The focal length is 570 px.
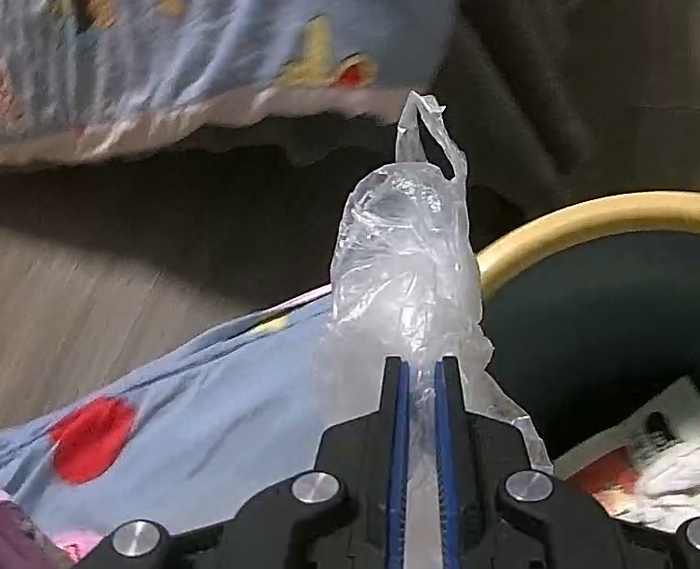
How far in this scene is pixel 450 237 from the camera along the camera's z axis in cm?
14.2

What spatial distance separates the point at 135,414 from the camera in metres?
0.37

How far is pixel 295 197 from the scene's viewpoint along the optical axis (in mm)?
793

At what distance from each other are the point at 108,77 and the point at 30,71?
21.1 centimetres

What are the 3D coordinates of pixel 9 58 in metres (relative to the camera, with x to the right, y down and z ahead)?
(-0.517, -0.317, 0.692)

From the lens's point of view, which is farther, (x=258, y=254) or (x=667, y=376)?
(x=258, y=254)

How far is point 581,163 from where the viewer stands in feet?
1.63

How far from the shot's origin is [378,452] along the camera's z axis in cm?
9.1

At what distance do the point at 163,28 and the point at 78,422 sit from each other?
34.8 cm

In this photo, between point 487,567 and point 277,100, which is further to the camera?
point 277,100

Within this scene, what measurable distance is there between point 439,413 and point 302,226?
26.32 inches

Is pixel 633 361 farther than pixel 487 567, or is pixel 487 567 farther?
pixel 633 361

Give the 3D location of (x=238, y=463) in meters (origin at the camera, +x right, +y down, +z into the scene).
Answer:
(-0.068, 0.106, 0.326)

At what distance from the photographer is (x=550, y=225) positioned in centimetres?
28.9

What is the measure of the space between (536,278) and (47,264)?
0.99 metres

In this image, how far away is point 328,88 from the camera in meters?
0.30

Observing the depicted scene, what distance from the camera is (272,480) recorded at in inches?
12.23
